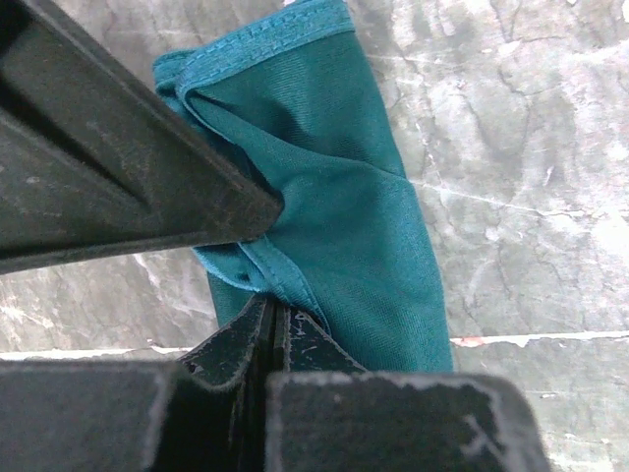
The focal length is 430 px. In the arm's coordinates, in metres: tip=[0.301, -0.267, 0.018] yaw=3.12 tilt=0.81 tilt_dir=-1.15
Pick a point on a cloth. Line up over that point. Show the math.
Cloth: pixel (273, 88)
Spot straight below the gripper: (289, 283)
Offset right in the picture: about 0.003 m
Offset up in the picture: about 0.065 m
Picture right, in the arm's axes = (cos(yaw), sin(yaw)) = (cos(3.12), sin(3.12)) = (-1.000, 0.022)
Picture up, in the arm's axes = (-sin(yaw), cos(yaw)) = (-0.022, -1.000)
Move = offset right * picture right + offset up * picture up = 0.003 * (-1.000, 0.022) + 0.065 * (-0.022, -1.000) = (-0.004, -0.065) m
New position = tip + move = (0.301, -0.267) + (-0.004, -0.065) = (0.297, -0.332) m
Length of the move = sqrt((-0.004)^2 + (-0.065)^2) = 0.065 m
Already lined up (within 0.02 m)? 0.065 >= 0.02, so no
